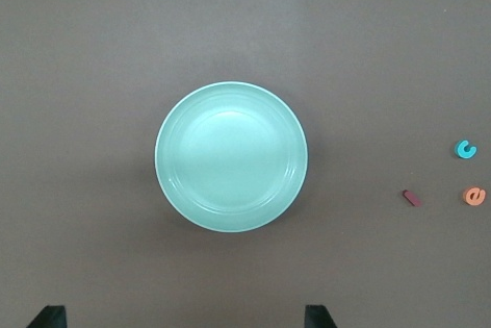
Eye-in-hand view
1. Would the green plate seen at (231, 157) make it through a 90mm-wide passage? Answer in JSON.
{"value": false}
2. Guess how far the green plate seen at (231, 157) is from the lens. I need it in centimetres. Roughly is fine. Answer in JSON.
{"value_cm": 54}
